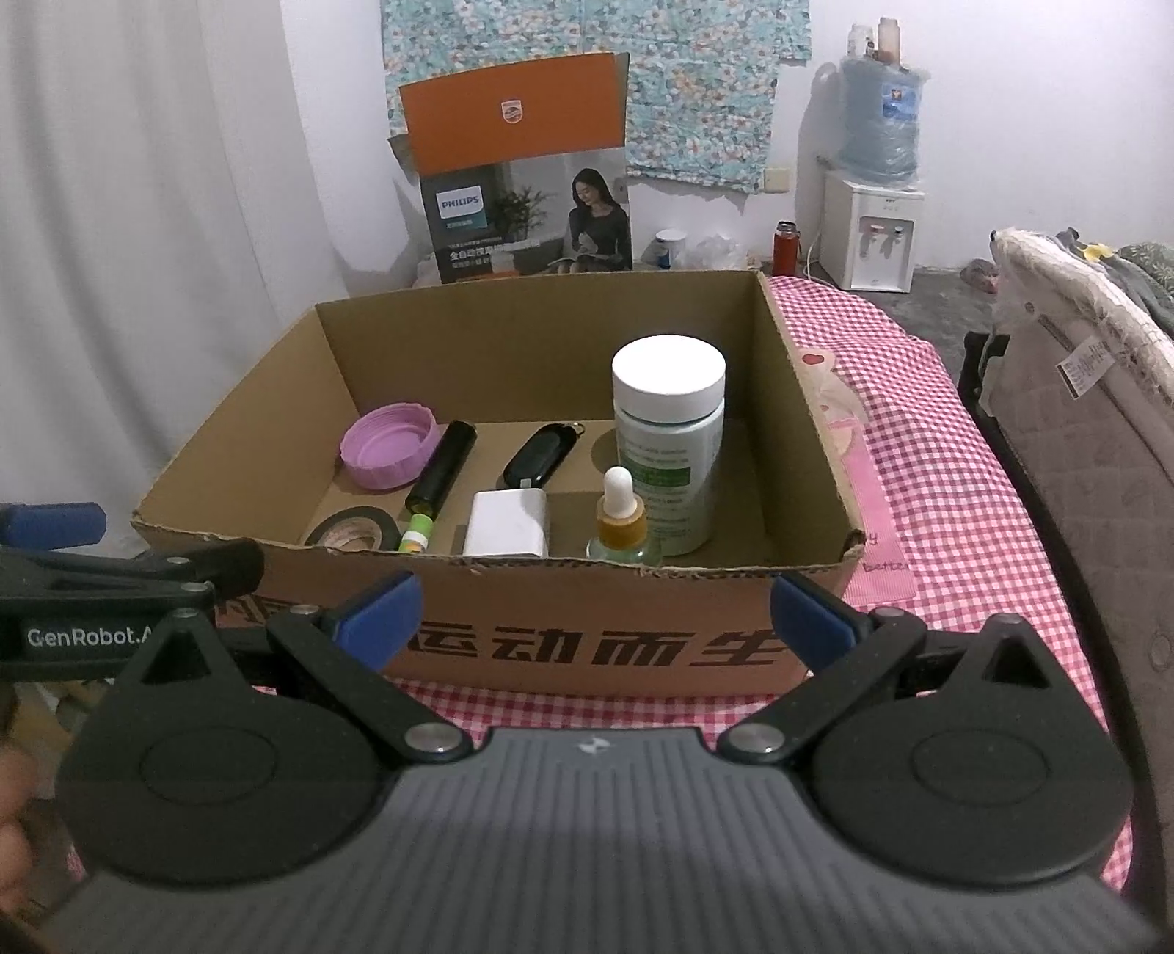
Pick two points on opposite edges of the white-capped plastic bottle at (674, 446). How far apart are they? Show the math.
Physical size: about 4.6 cm
Edge pixels: (616, 446), (721, 446)
Apparent size = 721 - 616 = 105 px
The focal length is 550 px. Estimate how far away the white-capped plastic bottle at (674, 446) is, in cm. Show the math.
Distance from the camera = focal length * physical size / apparent size = 550 * 4.6 / 105 = 24.1 cm
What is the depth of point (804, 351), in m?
0.41
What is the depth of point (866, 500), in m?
0.30
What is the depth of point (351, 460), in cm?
34.9
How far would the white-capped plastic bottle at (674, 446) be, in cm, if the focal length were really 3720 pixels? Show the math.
Distance from the camera = focal length * physical size / apparent size = 3720 * 4.6 / 105 = 163.0 cm
